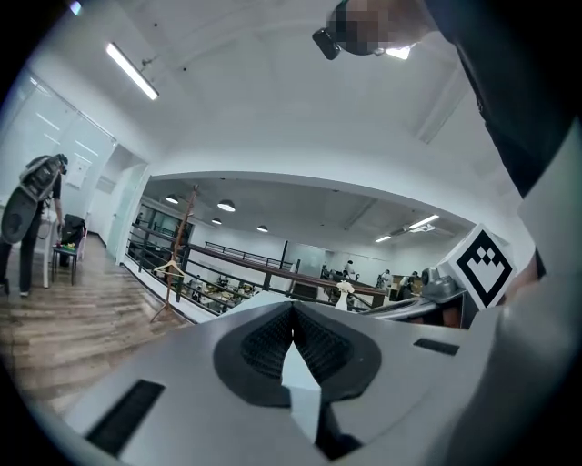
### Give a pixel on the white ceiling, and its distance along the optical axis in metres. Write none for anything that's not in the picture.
273,109, 1.98 m

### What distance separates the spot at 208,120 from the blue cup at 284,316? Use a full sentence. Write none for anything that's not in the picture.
none

